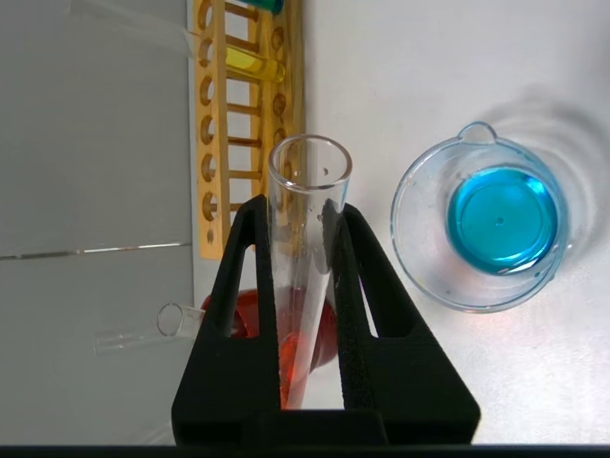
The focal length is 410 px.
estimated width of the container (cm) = 10.0
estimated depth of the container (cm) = 23.7
